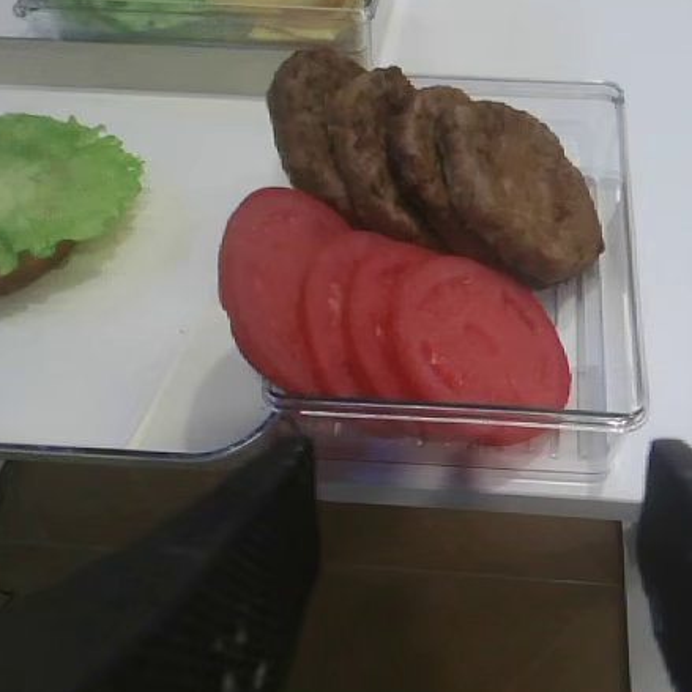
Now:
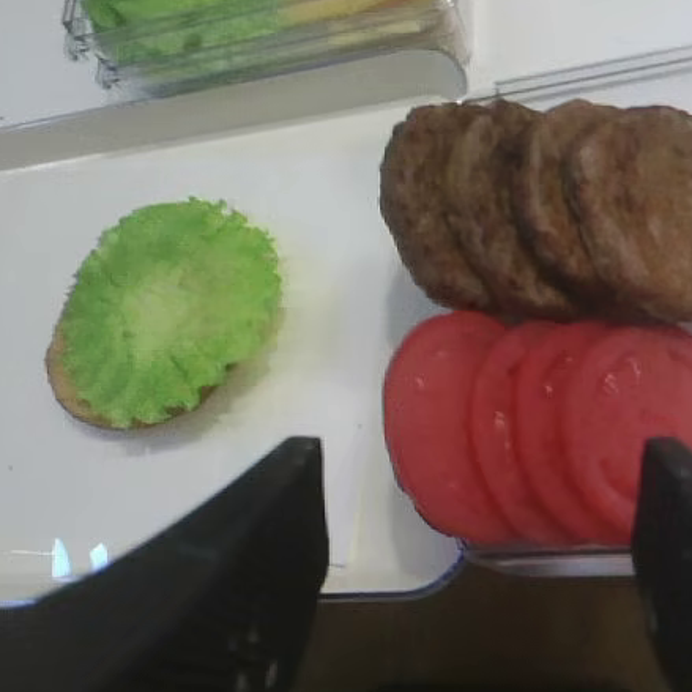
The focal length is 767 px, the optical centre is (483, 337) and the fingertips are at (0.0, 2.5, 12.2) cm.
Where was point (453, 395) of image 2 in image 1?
[294, 257]
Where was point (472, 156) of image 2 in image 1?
[360, 86]
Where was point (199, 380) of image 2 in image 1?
[22, 247]
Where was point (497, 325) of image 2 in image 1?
[348, 225]
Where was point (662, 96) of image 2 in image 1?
[528, 110]
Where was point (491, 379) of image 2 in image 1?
[333, 256]
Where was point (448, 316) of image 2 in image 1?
[303, 195]
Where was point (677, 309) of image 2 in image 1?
[514, 246]
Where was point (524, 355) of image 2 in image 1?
[368, 253]
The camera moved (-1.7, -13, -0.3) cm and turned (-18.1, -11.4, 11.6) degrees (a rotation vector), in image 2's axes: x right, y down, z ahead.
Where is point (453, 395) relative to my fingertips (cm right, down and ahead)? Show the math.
Match in image 1: (294, 257)
Lens distortion: small
Without the rotation = (294, 257) rotated by (18.1, 11.4, -11.6) degrees = (404, 30)
Shift in y = 30 - 395 = -365 px
Pixels from centre = 30 - 337 = -307 px
Depth = (focal length · move down - pixels from centre · move ahead) / shift = (767 · (-13) - (-307) · (-0.3)) / (-365) = (-9971 - 92.1) / (-365) = -10063.1 / (-365) = 27.6 cm
Right of the camera = (x - centre x) · depth / focal length = (453 - 483) · 27.6 / 767 = -1.1 cm
Down from the camera = (y - centre y) · depth / focal length = (395 - 337) · 27.6 / 767 = 2.1 cm
Offset = (right, down, depth) - fingertips = (-1.1, 2.1, 27.6) - (0.0, 2.5, 12.2) = (-1.1, -0.4, 15.4) cm
Would closing now pinch that exact spot? no
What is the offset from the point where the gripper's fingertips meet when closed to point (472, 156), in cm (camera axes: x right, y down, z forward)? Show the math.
Match in image 1: (360, 86)
Lens distortion: small
Without the rotation = (360, 86) rotated by (18.1, 11.4, -11.6) degrees = (424, -194)
Shift in y = -194 - 156 = -350 px
Pixels from centre = -194 - 337 = -531 px
Depth = (focal length · move down - pixels from centre · move ahead) / shift = (767 · (-13) - (-531) · (-0.3)) / (-350) = (-9971 - 159.3) / (-350) = -10130.3 / (-350) = 28.9 cm
Right of the camera = (x - centre x) · depth / focal length = (472 - 483) · 28.9 / 767 = -0.4 cm
Down from the camera = (y - centre y) · depth / focal length = (156 - 337) · 28.9 / 767 = -6.8 cm
Offset = (right, down, depth) - fingertips = (-0.4, -6.8, 28.9) - (0.0, 2.5, 12.2) = (-0.4, -9.3, 16.7) cm
Would closing now pinch that exact spot? no
